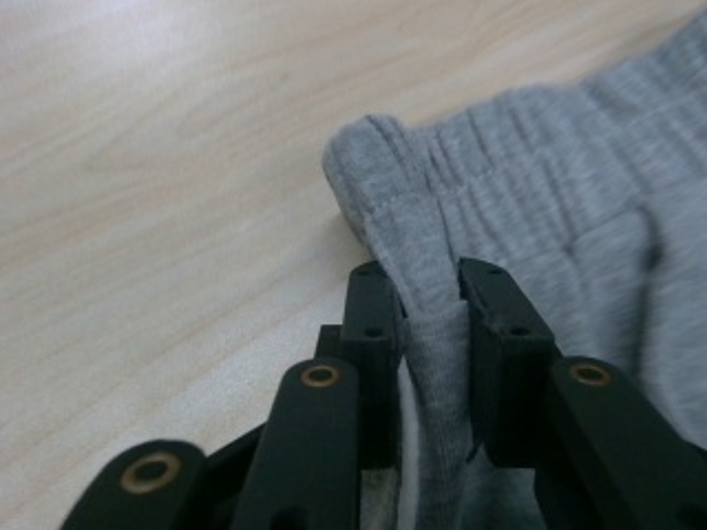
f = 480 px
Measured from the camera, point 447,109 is 5.9in away.
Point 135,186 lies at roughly 5.6in from the camera.
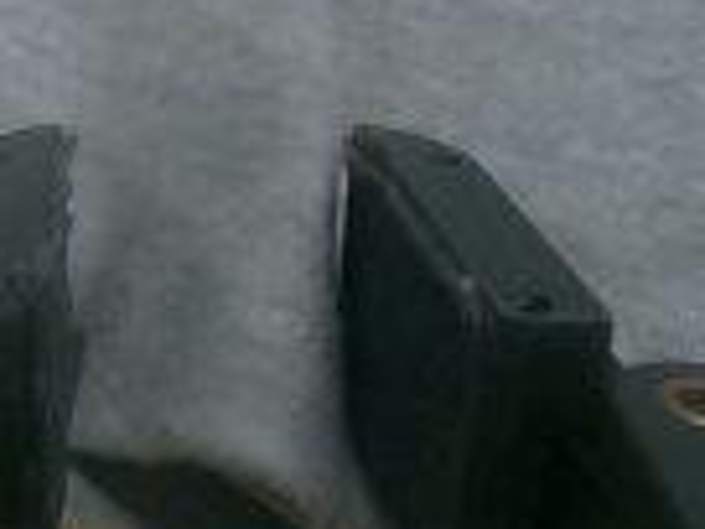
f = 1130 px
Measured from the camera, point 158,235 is 4.0in away.
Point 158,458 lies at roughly 3.7in from the camera.
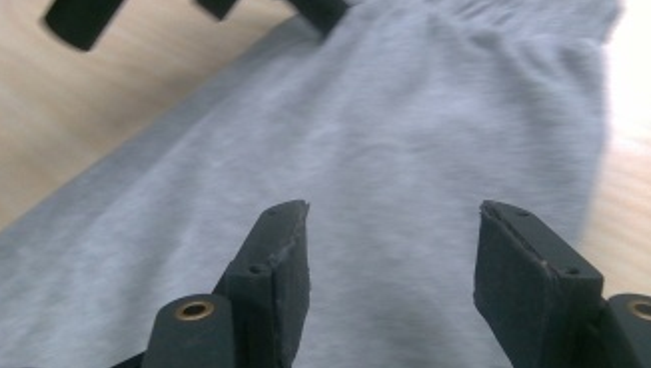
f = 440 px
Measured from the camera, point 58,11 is 8.6in away.
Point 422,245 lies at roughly 6.5in from the camera.
